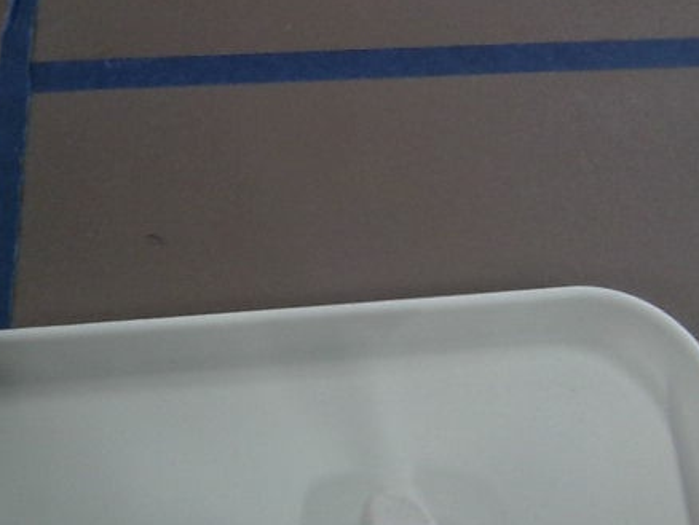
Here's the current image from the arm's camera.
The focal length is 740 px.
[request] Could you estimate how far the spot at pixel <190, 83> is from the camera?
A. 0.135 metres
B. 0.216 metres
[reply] B
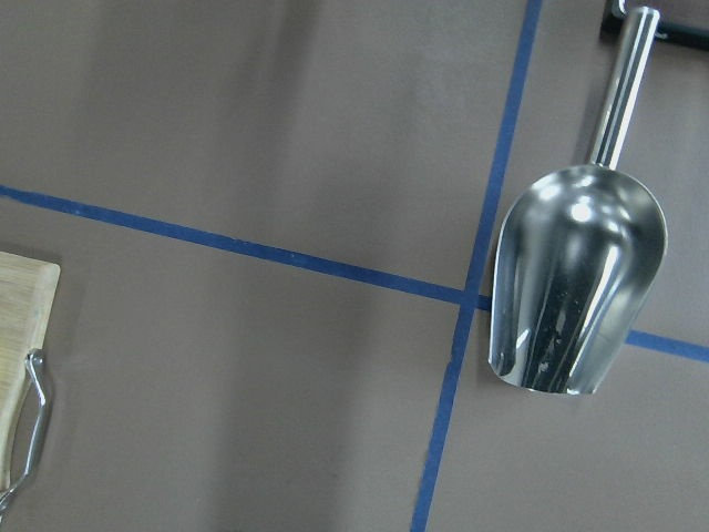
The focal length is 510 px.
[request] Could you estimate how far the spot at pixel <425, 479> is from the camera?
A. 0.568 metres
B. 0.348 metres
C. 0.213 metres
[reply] B
